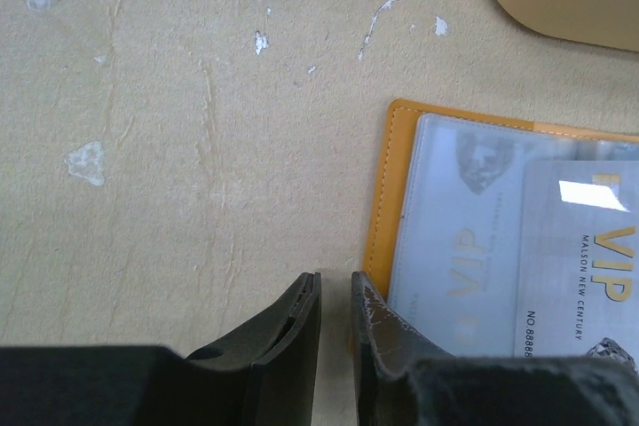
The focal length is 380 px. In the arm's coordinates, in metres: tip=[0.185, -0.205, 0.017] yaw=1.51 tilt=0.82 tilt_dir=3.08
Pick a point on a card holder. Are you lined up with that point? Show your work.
Card holder: pixel (380, 222)
Spot straight below the gripper: (336, 278)
Offset right in the picture: about 0.018 m
Offset up in the picture: about 0.022 m
Picture right, in the arm's axes = (cos(yaw), sin(yaw)) = (cos(1.51), sin(1.51)) = (0.061, 0.998)
Picture up, in the arm's axes = (-sin(yaw), cos(yaw)) = (-0.998, 0.061)
Move = offset right * picture right + offset up * picture up = 0.018 * (0.061, 0.998) + 0.022 * (-0.998, 0.061) = (-0.021, 0.019) m
Target = tip + move = (0.185, -0.205) + (-0.021, 0.019) = (0.164, -0.186) m
Distance to move = sqrt((-0.021)^2 + 0.019^2) = 0.028 m
Lined up (within 0.02 m)? 0.028 >= 0.02, so no
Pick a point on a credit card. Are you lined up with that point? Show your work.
Credit card: pixel (608, 266)
Spot straight below the gripper: (336, 278)
Offset right in the picture: about 0.098 m
Offset up in the picture: about 0.008 m
Picture right, in the arm's axes = (cos(yaw), sin(yaw)) = (cos(1.51), sin(1.51)) = (0.061, 0.998)
Picture up, in the arm's axes = (-sin(yaw), cos(yaw)) = (-0.998, 0.061)
Move = offset right * picture right + offset up * picture up = 0.098 * (0.061, 0.998) + 0.008 * (-0.998, 0.061) = (-0.002, 0.098) m
Target = tip + move = (0.185, -0.205) + (-0.002, 0.098) = (0.183, -0.107) m
Distance to move = sqrt((-0.002)^2 + 0.098^2) = 0.098 m
Lined up (within 0.02 m)? 0.098 >= 0.02, so no
